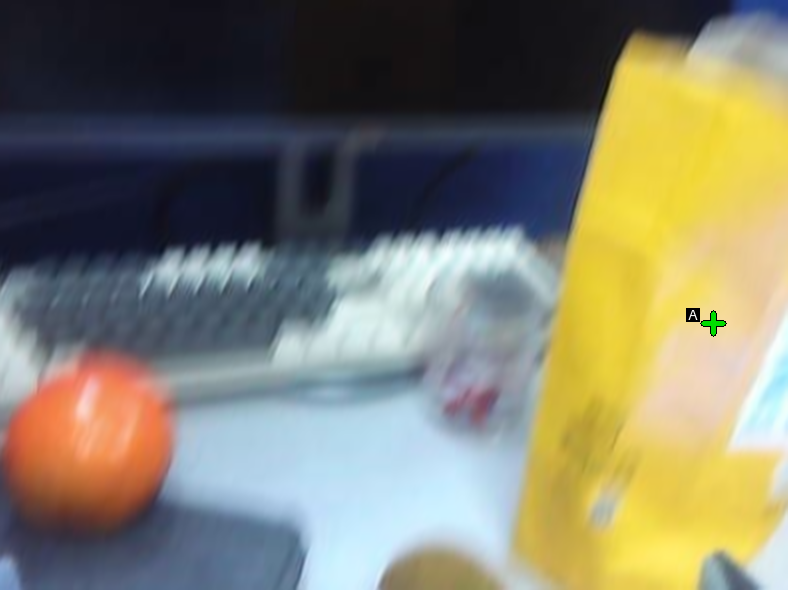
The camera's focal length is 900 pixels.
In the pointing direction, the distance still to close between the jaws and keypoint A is 24.8 cm.
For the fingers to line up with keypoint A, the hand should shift 12.2 cm to the right.
